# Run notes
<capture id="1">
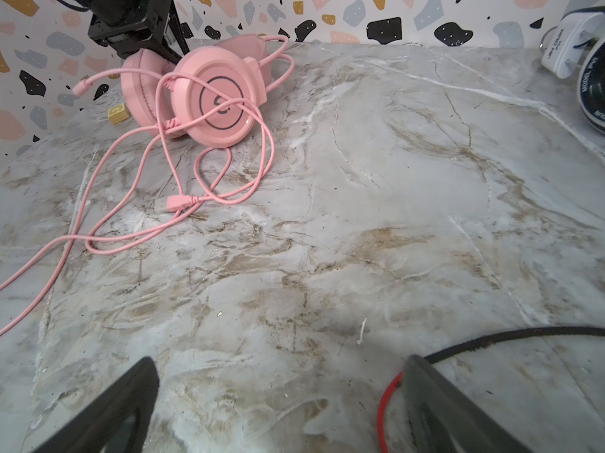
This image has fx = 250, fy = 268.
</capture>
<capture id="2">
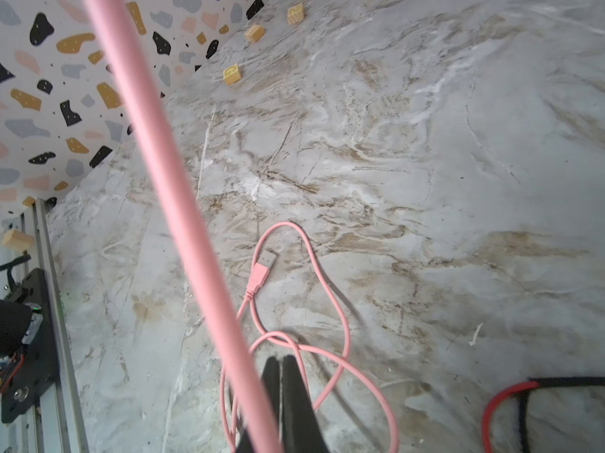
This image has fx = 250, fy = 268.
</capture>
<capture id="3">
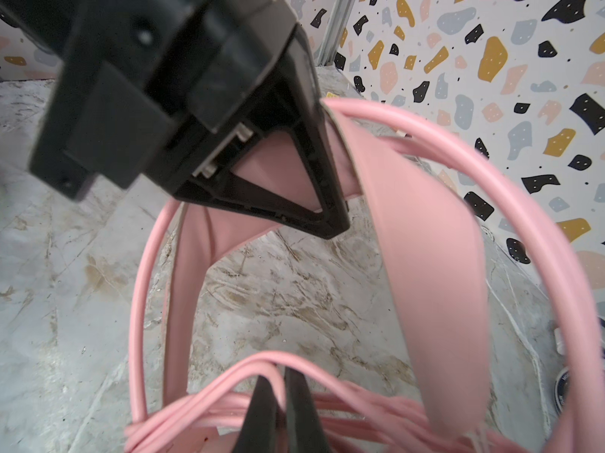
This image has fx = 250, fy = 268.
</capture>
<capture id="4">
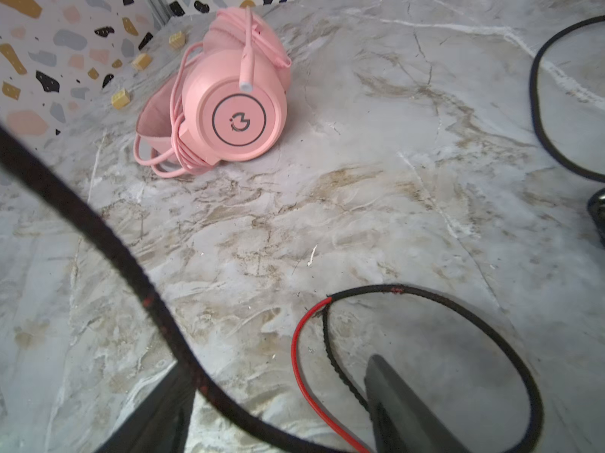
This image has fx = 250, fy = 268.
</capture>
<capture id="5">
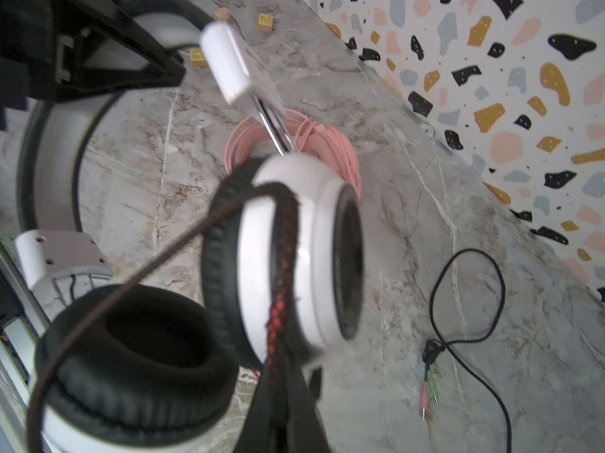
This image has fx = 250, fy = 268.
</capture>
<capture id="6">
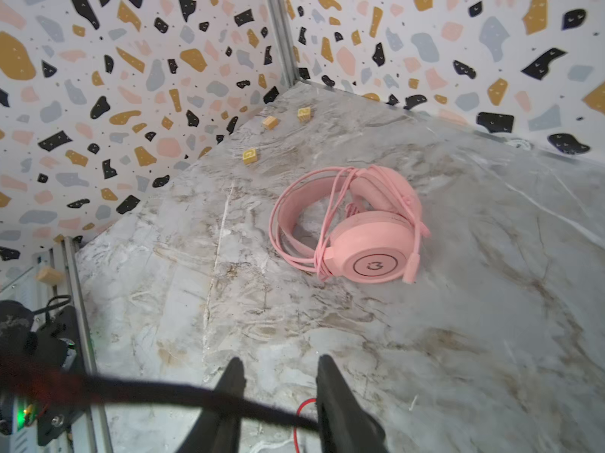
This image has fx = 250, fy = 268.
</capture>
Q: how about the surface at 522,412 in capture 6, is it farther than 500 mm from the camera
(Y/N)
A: N
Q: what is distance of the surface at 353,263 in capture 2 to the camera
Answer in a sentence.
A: The distance between the lens and the surface at 353,263 in capture 2 is 240 mm.
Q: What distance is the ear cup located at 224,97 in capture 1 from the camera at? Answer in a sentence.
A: The distance from the camera to the ear cup located at 224,97 in capture 1 is 275 mm.
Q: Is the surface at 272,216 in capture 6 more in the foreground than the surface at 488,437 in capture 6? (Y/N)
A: N
